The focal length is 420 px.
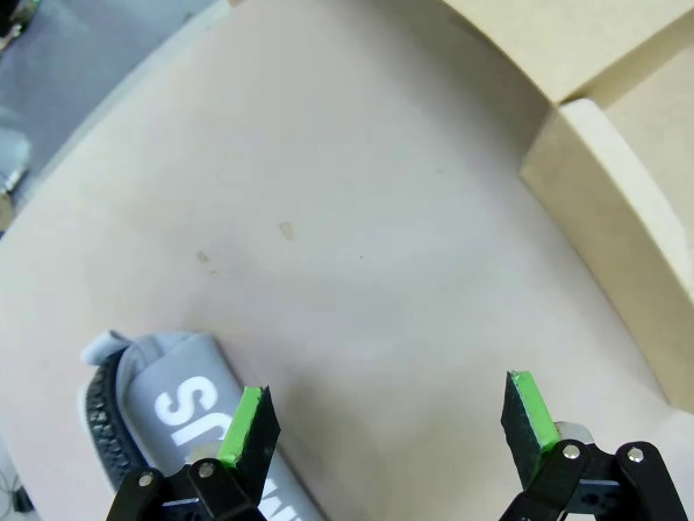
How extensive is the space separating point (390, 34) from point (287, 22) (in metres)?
0.081

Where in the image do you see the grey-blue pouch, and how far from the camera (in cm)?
(180, 425), 21.5 cm

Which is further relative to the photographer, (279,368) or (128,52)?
(128,52)

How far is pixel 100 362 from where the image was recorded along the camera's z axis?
0.203 metres

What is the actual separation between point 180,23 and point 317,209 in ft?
4.937

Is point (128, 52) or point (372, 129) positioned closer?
point (372, 129)

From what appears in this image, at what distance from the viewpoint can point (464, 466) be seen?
221mm

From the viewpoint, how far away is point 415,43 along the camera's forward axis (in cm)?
26.1

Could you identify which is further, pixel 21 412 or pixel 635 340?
pixel 21 412

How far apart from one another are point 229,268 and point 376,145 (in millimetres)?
121

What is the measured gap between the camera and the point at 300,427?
0.242 metres

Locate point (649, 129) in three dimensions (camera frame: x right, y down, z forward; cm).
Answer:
(20.0, -8.7, 22.0)

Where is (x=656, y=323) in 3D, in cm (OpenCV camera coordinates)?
(15.7, 3.2, 17.3)

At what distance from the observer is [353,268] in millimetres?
249

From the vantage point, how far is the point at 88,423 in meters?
0.178

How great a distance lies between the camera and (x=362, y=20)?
0.272 metres

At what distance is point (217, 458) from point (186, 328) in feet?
0.596

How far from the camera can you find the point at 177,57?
30.2 cm
